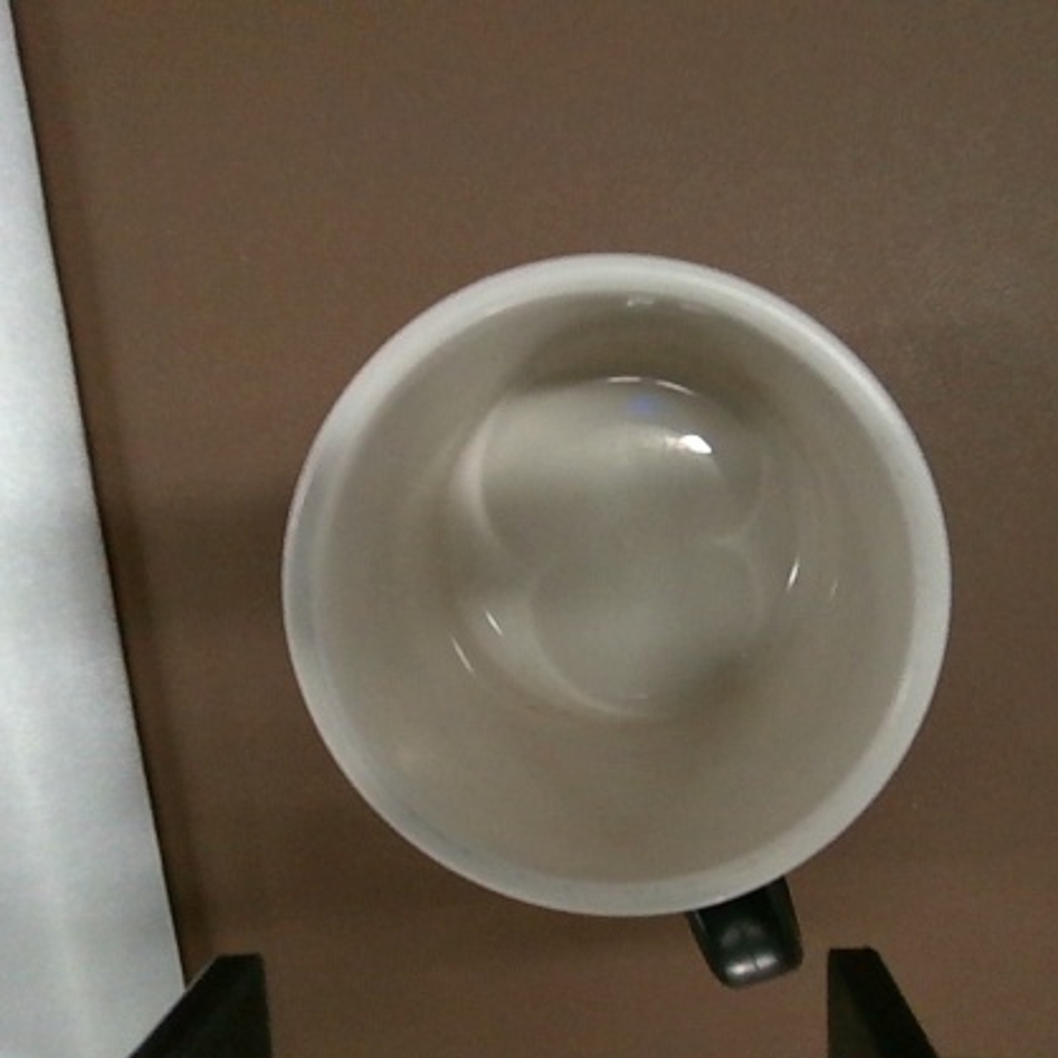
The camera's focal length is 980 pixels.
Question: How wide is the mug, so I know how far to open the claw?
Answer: 10.2 cm

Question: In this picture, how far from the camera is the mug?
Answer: 22.2 cm

